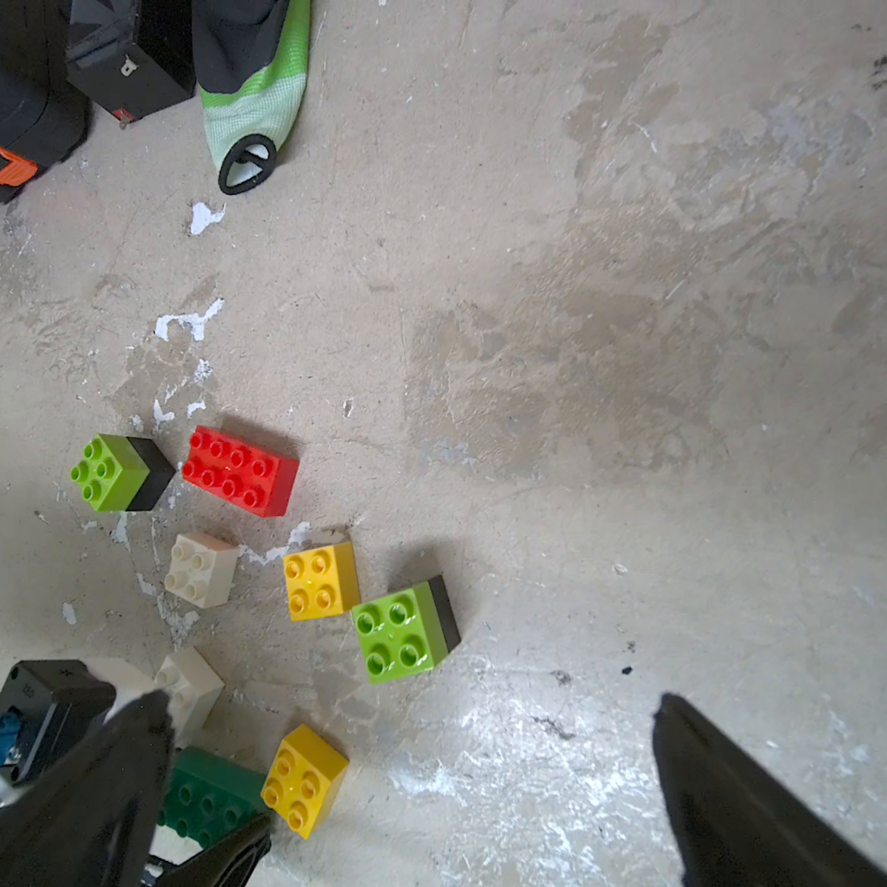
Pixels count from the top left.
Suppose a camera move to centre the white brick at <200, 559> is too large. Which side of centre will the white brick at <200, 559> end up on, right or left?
right
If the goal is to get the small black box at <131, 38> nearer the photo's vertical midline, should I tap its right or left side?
left
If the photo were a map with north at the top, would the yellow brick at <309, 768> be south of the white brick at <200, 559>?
yes
